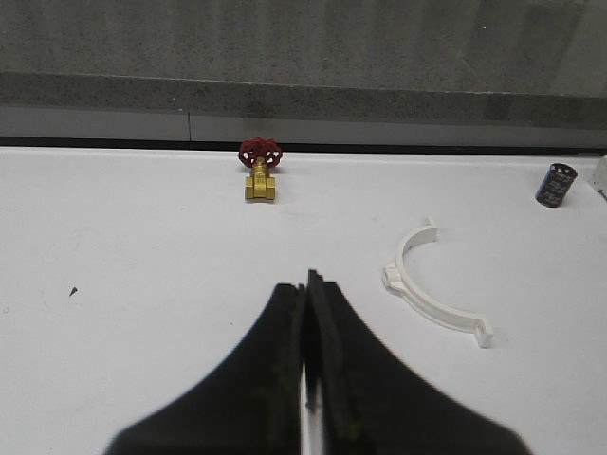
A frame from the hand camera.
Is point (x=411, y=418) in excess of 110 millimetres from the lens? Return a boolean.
False
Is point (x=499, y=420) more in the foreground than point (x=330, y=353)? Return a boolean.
False
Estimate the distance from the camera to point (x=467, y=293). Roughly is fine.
Roughly 447 millimetres.
